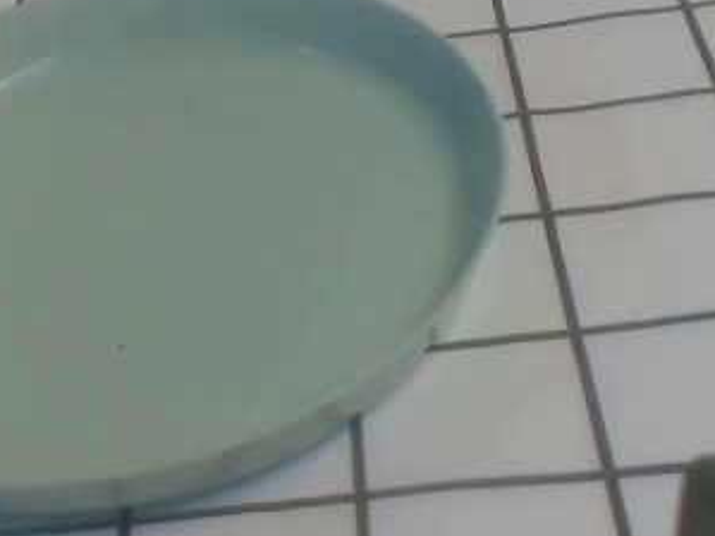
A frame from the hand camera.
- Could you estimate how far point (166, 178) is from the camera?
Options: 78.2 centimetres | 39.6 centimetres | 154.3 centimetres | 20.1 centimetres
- 39.6 centimetres
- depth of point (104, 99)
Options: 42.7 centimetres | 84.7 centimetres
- 42.7 centimetres
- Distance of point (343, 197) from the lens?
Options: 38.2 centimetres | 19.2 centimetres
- 38.2 centimetres
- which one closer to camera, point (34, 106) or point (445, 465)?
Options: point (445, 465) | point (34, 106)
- point (445, 465)
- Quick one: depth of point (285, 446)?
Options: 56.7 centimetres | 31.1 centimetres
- 31.1 centimetres
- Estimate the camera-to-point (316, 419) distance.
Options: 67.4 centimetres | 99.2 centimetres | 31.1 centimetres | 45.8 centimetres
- 31.1 centimetres
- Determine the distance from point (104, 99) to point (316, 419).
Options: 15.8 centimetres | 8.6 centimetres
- 15.8 centimetres
